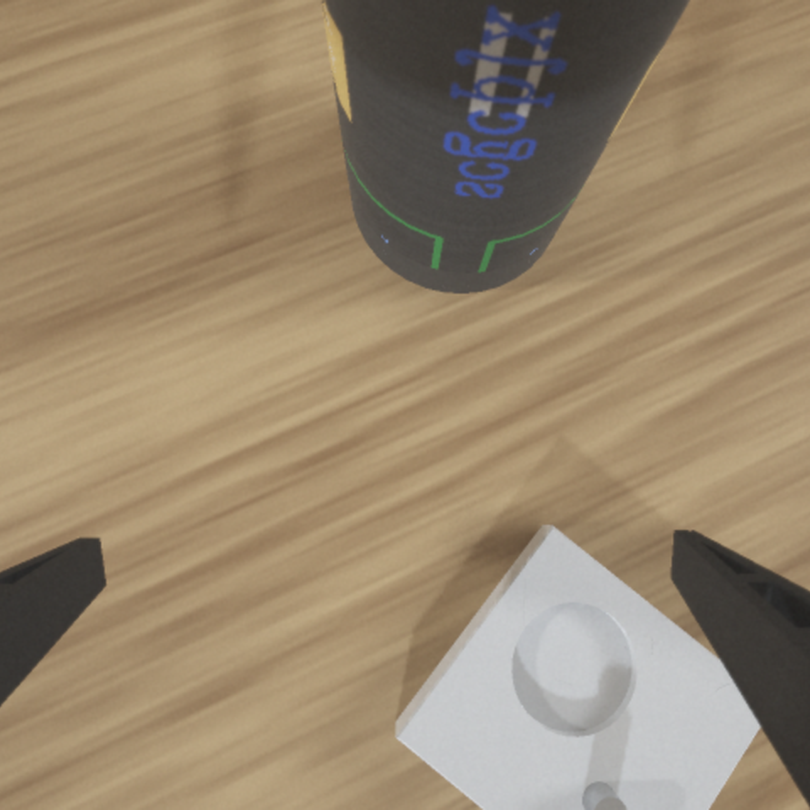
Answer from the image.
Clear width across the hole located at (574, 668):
0.028m
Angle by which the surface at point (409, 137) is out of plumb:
0°
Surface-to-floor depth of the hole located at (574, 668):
0.003m
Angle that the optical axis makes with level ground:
81°
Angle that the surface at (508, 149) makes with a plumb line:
0°
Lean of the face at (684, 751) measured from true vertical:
90°
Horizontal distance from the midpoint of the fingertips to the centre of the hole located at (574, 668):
0.049m
